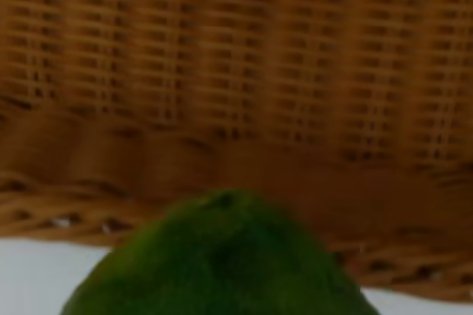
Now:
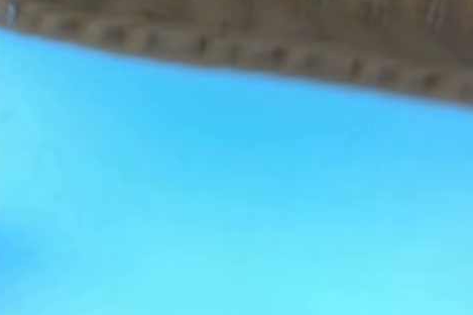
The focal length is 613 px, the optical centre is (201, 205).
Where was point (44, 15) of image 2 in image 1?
out of view
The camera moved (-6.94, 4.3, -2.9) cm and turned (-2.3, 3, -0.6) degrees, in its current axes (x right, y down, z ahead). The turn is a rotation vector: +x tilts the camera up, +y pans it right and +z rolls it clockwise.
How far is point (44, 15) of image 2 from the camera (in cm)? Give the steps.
Match in image 1: out of view, so can't triangulate
Depth by eye ≈ 21.5 cm
